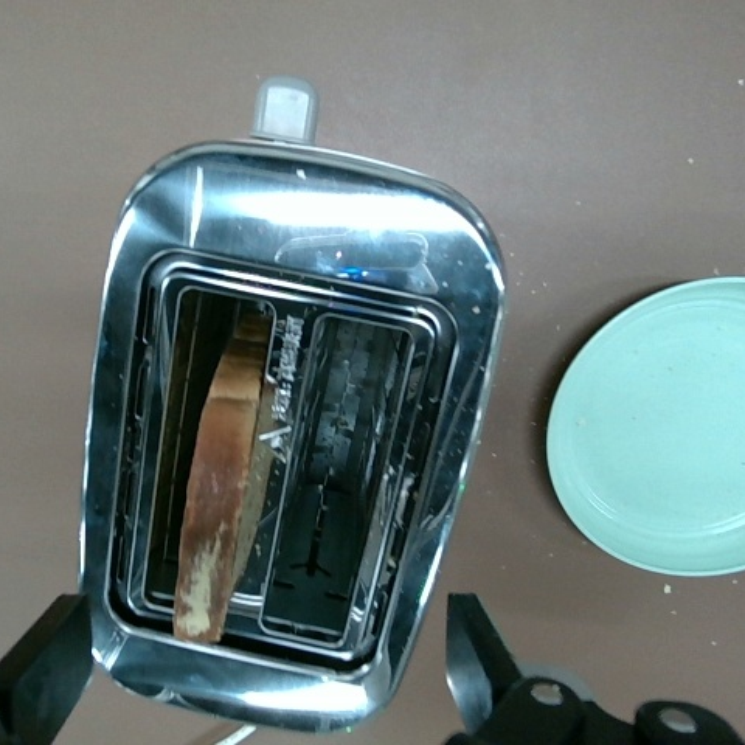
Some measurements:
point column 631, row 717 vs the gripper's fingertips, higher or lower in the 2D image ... lower
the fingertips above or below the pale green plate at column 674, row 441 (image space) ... below
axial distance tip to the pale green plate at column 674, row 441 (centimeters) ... 23.5
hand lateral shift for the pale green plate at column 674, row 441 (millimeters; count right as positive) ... 253
